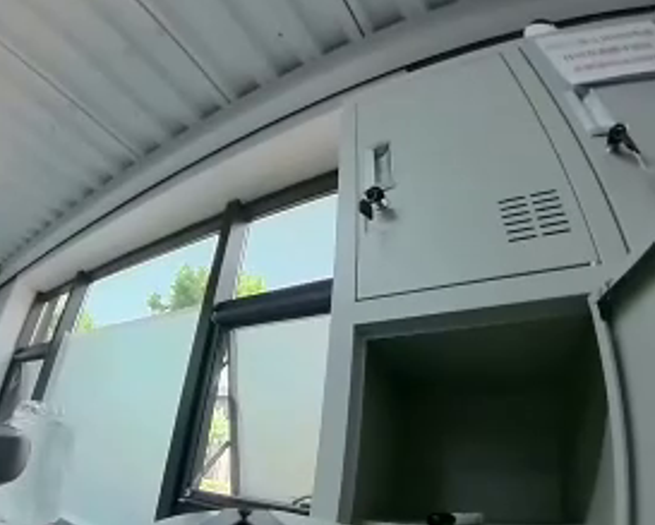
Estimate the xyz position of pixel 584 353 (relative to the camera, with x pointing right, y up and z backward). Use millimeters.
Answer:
(336, -103, -427)

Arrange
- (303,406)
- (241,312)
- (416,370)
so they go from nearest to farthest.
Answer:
1. (416,370)
2. (303,406)
3. (241,312)

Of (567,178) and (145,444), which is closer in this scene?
(567,178)

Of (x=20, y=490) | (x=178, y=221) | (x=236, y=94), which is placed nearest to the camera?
(x=20, y=490)

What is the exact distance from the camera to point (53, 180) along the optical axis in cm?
210.8

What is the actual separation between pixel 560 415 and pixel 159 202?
2023 mm

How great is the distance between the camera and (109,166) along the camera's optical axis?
2061mm

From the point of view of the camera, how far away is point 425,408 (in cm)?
67.7

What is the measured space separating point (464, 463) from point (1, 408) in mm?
3583

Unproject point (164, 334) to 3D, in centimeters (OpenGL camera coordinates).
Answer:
(-84.1, -35.9, -171.6)

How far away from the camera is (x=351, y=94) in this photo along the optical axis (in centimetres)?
150.8

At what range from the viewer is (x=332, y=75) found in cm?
148.8

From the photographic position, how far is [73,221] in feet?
7.193

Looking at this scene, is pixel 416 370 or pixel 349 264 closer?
pixel 349 264

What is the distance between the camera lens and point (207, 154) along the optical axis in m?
1.796

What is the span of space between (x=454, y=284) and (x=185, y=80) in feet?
5.846

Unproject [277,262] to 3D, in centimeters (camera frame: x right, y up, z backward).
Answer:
(-23.4, 0.4, -169.9)

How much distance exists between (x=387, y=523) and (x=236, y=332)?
133.6 cm

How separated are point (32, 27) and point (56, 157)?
890 millimetres

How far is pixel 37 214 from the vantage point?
2367mm

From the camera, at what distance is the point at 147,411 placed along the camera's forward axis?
1.485 m

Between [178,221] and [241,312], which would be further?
[178,221]

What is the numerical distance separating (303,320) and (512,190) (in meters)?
1.116
